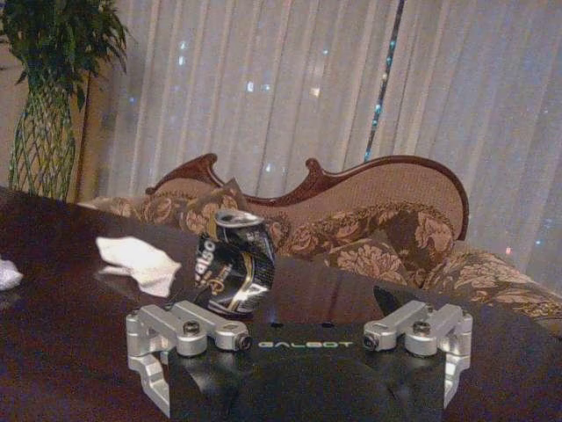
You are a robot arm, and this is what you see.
### Between pixel column 287, row 141 and pixel column 385, row 157, how far is it? Answer in m. A rough figure will do. Use a full sentence.
A straight line from pixel column 385, row 157 to pixel column 287, row 141 would be 0.8 metres long.

### how far apart pixel column 428, row 246 and pixel column 258, row 118
Answer in m. A rough figure will do. Use a full sentence.
The actual distance between pixel column 428, row 246 and pixel column 258, row 118 is close to 1.5 metres.

### How far does the camera sit from the wads at column 136, row 260? Answer in m. A rough figure will do. Use a full sentence.
Along the camera's viewing axis, the wads at column 136, row 260 is 0.4 metres out.

### How much extra depth does pixel column 428, row 246 have over the can at column 233, row 262? Answer in m. A rough figure will do. Use a full sentence.
Compared with the can at column 233, row 262, pixel column 428, row 246 is farther from the lens by 1.1 metres.

### i need the depth for pixel column 162, row 20
Answer in m. A rough figure will do. Use a full sentence.
The z-distance from the camera to pixel column 162, row 20 is 2.5 metres.

### Pixel column 258, row 118 — depth? Answer in m. A rough figure will do. Use a full sentence.
Measured from the camera, pixel column 258, row 118 is 2.4 metres away.

### what is distance between the wads at column 136, row 260 and the can at column 233, row 262
Answer in m. A rough figure will do. Use a full sentence.
A straight line from the wads at column 136, row 260 to the can at column 233, row 262 would be 0.1 metres long.

### Where along the depth axis is pixel column 385, row 157, counting from the camera? Answer in m. A rough figure will do. Use a full sentence.
Pixel column 385, row 157 is at a depth of 1.8 metres.

